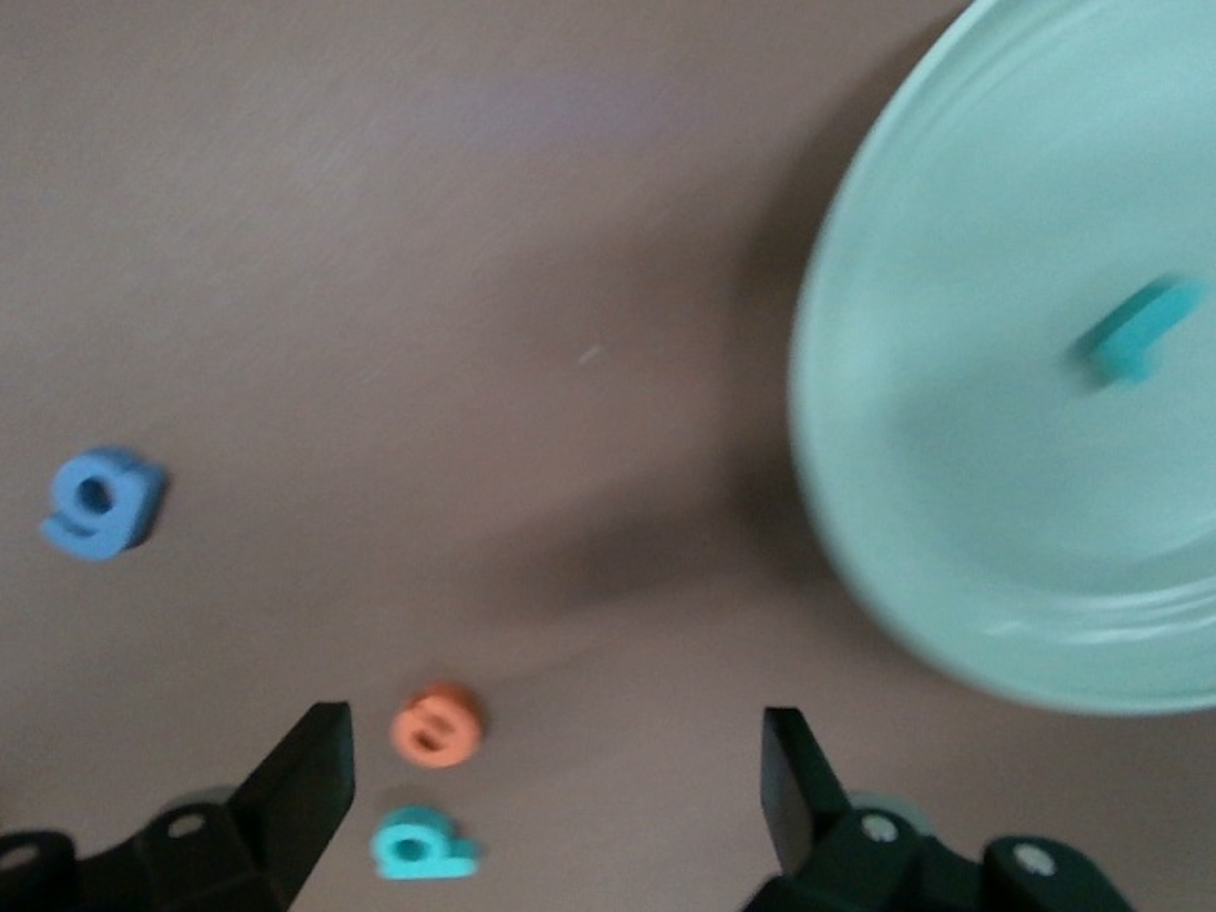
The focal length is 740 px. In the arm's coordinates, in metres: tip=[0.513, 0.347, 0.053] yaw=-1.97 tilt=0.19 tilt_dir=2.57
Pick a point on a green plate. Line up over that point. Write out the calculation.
Green plate: at (1011, 498)
Spot straight below the gripper: (581, 599)
Offset right in the picture: about 0.120 m
Offset up in the picture: about 0.033 m
Picture right, in the arm's axes = (cos(yaw), sin(yaw)) = (cos(-1.97), sin(-1.97)) = (-0.389, -0.921)
Picture up, in the arm's axes = (-sin(yaw), cos(yaw)) = (0.921, -0.389)
Move = offset right * picture right + offset up * picture up = 0.120 * (-0.389, -0.921) + 0.033 * (0.921, -0.389) = (-0.016, -0.123) m
Goal = tip + move = (0.513, 0.347) + (-0.016, -0.123) = (0.497, 0.224) m
Length of the move = sqrt((-0.016)^2 + (-0.123)^2) = 0.124 m
Lined up to begin with (within 0.02 m)? 0.124 >= 0.02, so no
